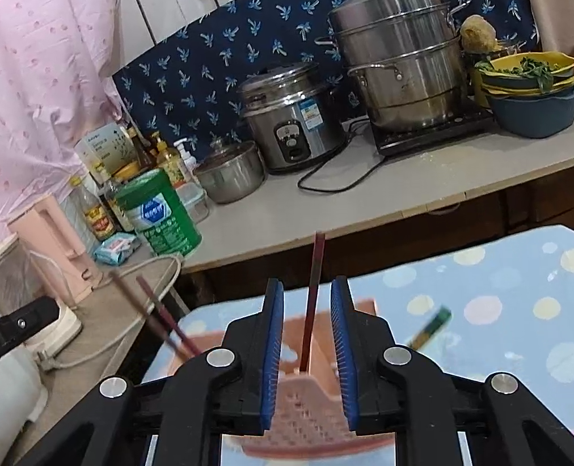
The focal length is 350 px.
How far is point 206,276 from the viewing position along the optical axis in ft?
2.75

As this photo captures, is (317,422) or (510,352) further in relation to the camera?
(510,352)

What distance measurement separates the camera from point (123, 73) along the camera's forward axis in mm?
1096

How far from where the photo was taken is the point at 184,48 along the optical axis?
3.343 feet

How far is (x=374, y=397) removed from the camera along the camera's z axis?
69mm

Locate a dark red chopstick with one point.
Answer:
[315, 282]

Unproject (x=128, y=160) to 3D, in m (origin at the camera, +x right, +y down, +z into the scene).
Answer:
(-0.570, -0.250, 1.148)

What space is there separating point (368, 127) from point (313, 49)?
0.30 meters

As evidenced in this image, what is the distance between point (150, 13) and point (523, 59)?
4.009ft

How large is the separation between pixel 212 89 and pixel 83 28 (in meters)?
0.53

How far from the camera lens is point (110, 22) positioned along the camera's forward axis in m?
1.01

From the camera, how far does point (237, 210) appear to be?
854mm

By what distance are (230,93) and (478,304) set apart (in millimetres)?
1004

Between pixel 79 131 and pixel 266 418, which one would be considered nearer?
pixel 266 418

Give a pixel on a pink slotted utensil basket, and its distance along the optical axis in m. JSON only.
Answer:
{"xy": [303, 412], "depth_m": 0.260}

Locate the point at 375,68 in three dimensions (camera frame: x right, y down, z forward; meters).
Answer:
(0.182, -0.339, 0.653)

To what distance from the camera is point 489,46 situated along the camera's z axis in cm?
66.7

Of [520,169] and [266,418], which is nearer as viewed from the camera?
[266,418]

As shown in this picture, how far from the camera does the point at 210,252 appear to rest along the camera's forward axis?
72.0cm
